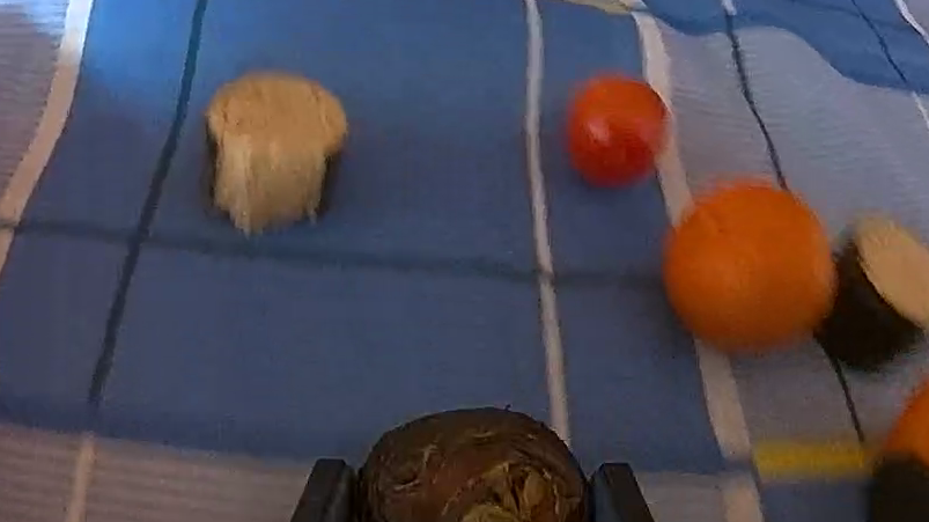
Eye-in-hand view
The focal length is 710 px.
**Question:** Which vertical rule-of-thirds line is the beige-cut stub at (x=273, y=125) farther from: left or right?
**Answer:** Right.

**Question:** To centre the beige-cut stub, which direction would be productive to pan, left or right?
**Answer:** Left.

